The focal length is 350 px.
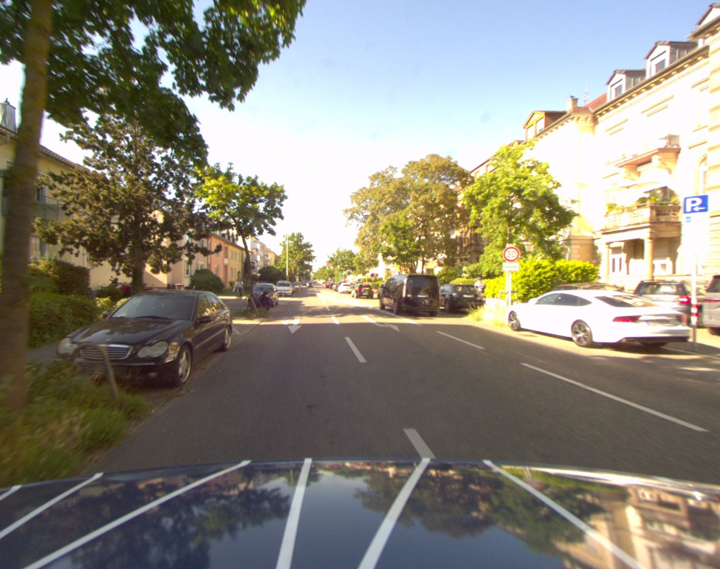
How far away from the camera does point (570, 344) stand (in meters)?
10.1

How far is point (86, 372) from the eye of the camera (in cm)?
410

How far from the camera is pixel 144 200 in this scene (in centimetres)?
1494

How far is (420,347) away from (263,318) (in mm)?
8237

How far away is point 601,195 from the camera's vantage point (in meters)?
22.8

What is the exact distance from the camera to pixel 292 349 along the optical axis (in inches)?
340

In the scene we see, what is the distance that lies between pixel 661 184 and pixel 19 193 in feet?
86.1

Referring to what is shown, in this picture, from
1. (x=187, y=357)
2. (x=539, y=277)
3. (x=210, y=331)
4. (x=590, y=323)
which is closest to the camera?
(x=187, y=357)

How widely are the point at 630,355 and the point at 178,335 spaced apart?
34.8 feet

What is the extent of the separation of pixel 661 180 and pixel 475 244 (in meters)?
21.8

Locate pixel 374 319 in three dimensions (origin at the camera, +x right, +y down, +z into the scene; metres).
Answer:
(0.46, 1.56, 15.52)

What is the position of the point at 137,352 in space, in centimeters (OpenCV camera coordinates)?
(-306, 92, 434)

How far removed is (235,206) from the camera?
558 inches

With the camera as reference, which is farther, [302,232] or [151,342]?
[302,232]

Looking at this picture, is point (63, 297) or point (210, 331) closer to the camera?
point (210, 331)

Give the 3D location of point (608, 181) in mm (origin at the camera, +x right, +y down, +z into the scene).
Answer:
(15757, -6670, 25459)

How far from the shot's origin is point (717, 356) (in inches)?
380

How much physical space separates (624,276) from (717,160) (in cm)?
808

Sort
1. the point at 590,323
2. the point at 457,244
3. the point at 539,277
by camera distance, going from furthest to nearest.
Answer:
the point at 457,244 → the point at 539,277 → the point at 590,323

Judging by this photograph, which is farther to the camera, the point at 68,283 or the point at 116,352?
the point at 68,283

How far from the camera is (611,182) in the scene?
25278 mm

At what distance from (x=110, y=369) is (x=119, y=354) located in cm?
44

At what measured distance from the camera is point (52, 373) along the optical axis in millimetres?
3993
